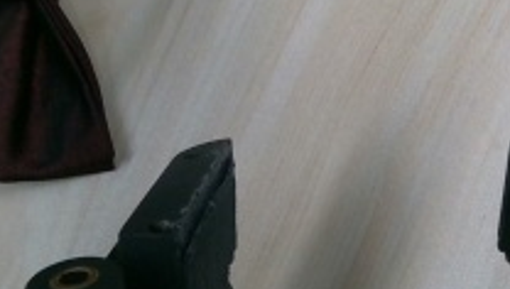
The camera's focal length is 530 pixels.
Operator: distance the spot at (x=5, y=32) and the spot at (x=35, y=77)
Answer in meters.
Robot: 0.013 m
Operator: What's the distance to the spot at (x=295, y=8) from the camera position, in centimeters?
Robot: 16.0 cm
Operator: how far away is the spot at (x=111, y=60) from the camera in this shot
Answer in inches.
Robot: 6.5 in
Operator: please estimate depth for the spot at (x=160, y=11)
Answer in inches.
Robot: 6.5 in
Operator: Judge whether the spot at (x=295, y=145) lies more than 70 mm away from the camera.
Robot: Yes
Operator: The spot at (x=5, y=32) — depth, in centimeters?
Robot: 15.1 cm
